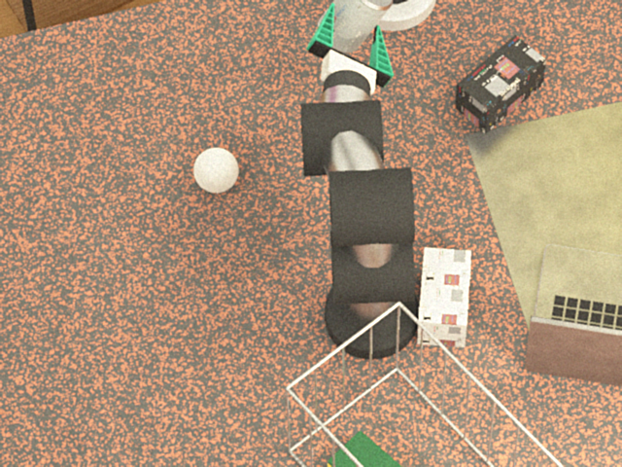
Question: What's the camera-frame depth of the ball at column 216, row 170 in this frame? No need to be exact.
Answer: 13 ft

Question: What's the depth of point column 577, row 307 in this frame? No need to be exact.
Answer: 13 ft

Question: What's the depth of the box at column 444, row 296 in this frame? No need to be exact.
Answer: 12 ft

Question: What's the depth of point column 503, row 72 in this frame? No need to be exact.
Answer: 13 ft

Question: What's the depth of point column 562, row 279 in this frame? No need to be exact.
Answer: 13 ft

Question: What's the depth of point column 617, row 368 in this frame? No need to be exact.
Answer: 12 ft

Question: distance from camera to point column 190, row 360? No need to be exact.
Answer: 13 ft

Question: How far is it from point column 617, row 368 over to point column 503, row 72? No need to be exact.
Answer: 2 ft

